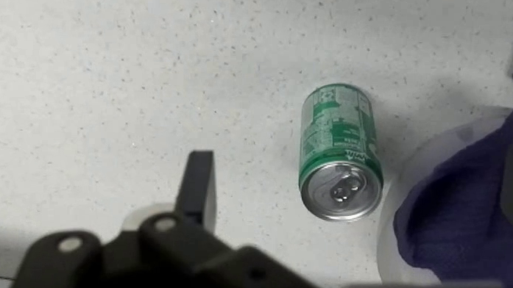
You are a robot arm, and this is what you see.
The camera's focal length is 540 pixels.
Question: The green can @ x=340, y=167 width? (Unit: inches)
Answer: 2.0 inches

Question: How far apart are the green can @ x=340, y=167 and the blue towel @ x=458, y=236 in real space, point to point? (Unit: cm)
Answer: 11.4 centimetres

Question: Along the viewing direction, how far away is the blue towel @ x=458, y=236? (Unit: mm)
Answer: 391 millimetres

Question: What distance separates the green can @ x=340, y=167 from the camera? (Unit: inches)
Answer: 13.7 inches

